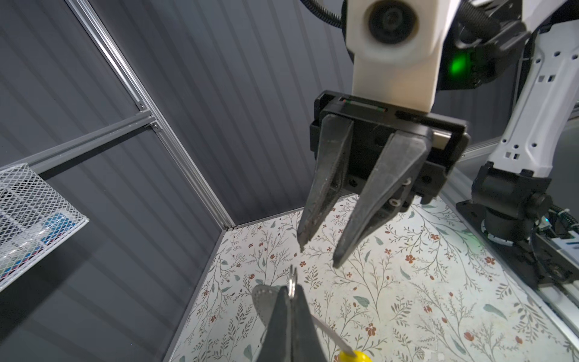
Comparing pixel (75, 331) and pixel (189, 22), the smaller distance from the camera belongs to pixel (75, 331).
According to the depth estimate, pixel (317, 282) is 48 centimeters from the camera.
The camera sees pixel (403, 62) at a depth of 9 centimeters.
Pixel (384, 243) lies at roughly 49 centimeters from the camera.
